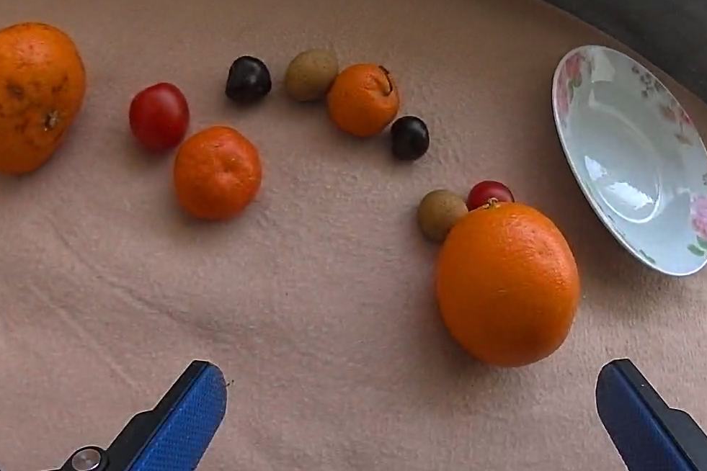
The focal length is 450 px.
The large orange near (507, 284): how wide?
6 cm.

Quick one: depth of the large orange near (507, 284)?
17 cm.

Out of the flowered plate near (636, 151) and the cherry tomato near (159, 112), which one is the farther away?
The flowered plate.

